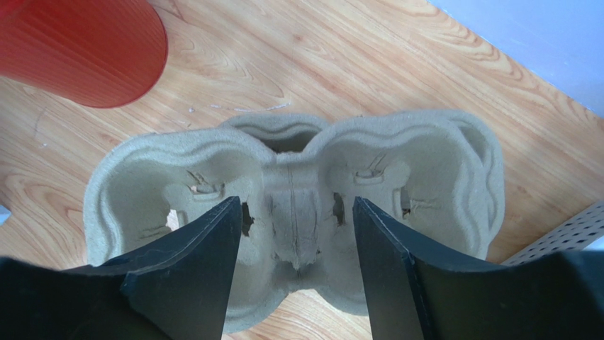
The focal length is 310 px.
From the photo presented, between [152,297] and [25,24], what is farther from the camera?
[25,24]

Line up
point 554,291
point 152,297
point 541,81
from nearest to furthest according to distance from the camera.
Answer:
point 554,291 < point 152,297 < point 541,81

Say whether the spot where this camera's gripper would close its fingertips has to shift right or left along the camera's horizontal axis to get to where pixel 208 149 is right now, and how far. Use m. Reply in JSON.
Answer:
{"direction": "left", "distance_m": 0.044}

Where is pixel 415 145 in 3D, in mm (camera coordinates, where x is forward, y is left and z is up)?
(173, -67, 13)

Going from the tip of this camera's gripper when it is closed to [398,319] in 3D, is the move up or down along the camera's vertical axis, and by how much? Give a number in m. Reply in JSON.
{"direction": "down", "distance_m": 0.023}

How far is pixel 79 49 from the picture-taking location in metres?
0.173

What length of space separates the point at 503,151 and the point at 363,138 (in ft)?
0.651

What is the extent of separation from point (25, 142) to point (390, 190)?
29.5 centimetres

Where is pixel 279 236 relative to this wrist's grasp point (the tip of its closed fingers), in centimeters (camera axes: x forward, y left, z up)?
(0.0, 0.8, -1.6)

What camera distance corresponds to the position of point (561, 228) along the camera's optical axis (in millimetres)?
265

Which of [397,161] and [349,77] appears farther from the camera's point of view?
[349,77]

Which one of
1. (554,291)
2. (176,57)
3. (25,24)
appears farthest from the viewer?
(176,57)

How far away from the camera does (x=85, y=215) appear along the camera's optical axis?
14.8 cm

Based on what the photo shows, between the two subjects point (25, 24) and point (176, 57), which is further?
point (176, 57)

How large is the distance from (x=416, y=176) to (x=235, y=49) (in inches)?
7.30

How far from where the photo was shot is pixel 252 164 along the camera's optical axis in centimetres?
15.8

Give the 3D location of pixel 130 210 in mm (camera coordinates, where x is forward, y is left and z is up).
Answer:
(161, 89, -23)

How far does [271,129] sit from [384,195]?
0.279 ft

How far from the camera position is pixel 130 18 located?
0.653 ft

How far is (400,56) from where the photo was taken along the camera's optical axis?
27.8 cm

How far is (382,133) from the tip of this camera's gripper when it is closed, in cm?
5.9

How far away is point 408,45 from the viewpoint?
279mm

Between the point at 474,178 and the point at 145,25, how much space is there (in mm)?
242

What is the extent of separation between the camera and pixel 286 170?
0.149m

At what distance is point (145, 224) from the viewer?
0.171 meters

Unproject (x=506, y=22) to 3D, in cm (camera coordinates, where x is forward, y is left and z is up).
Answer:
(25.5, -17.6, 12.3)

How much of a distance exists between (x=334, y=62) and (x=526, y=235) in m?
0.239
